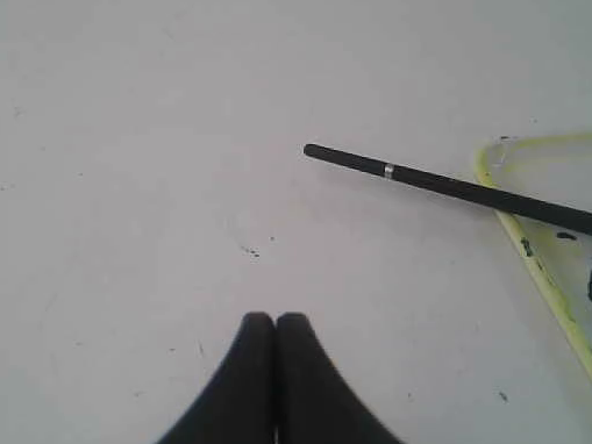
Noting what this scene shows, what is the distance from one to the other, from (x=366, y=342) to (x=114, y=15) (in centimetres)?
48.7

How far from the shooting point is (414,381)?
0.269m

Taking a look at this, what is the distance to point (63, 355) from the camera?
11.19 inches

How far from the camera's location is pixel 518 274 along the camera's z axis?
0.314 m

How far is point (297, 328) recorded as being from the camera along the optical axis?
0.110 m

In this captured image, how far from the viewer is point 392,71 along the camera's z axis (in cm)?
48.7

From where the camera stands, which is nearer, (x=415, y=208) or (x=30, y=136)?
(x=415, y=208)

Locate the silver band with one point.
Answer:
(390, 169)

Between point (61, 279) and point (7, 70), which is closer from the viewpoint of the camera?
point (61, 279)

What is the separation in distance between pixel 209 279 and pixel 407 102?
22.4cm

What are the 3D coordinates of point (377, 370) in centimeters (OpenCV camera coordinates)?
(3.8, 6.9, 27.4)

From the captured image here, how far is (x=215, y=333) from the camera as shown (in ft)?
0.956

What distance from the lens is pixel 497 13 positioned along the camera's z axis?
1.853 feet

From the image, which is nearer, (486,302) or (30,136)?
(486,302)

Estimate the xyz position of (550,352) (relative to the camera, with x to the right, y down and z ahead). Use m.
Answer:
(0.119, 0.061, 0.279)

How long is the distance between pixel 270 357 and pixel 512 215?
271mm

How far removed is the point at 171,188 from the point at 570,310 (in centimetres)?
24.1

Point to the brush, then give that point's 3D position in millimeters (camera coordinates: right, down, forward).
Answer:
(456, 186), at (93, -21, 338)

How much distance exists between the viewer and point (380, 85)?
469mm
